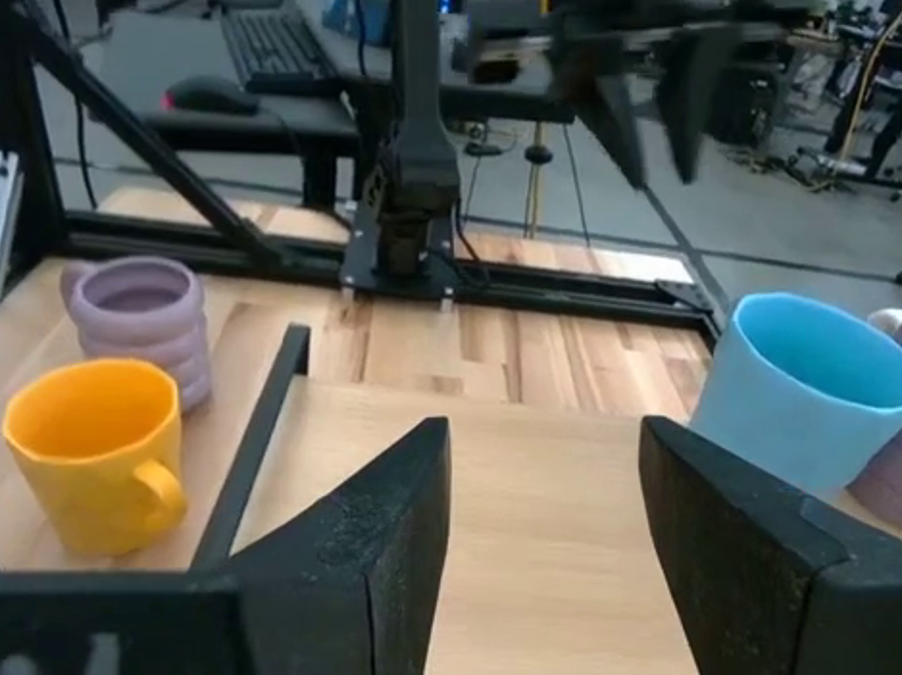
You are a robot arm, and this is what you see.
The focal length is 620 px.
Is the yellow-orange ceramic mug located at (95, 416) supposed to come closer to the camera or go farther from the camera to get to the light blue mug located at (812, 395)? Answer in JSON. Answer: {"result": "closer"}
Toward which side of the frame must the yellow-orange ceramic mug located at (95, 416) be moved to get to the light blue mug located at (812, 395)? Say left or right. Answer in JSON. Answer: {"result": "right"}
